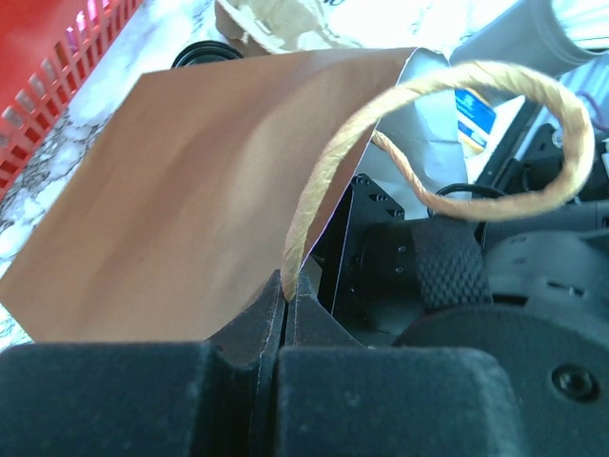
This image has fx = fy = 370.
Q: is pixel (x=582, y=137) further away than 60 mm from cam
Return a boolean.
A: True
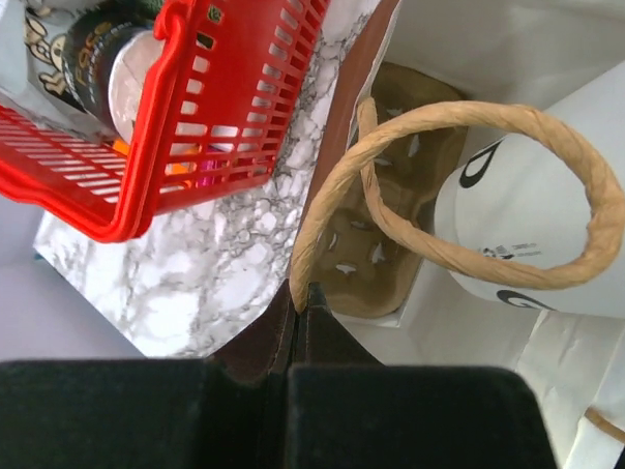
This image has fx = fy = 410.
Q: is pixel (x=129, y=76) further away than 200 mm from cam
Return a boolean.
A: True
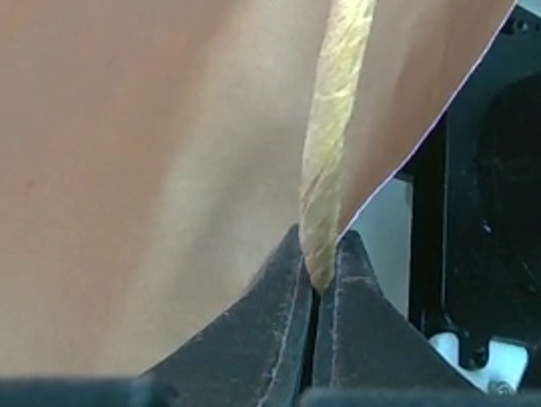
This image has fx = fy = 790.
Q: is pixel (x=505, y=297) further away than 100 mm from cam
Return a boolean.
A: True
